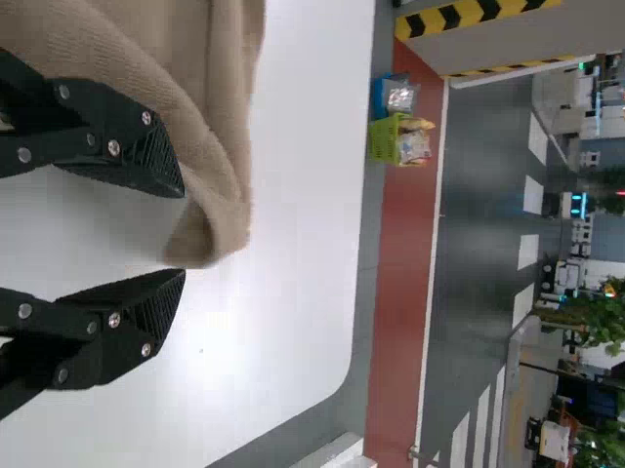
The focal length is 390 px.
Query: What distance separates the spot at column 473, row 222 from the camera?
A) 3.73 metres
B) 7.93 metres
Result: A)
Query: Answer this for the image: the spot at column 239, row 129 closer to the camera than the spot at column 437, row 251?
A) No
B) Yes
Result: B)
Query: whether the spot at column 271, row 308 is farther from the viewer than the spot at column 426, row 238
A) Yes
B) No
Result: B)
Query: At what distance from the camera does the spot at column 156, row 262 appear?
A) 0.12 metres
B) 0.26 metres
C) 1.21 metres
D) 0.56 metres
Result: B)
